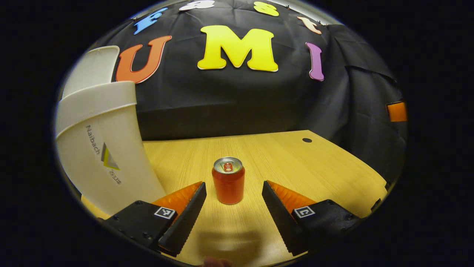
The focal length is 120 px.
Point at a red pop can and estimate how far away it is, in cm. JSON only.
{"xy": [228, 180], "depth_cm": 18.2}
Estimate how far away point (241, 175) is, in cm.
19.4
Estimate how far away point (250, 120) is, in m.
0.51
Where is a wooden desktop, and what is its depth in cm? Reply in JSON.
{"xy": [289, 159], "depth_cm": 37.1}
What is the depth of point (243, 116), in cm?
49.1
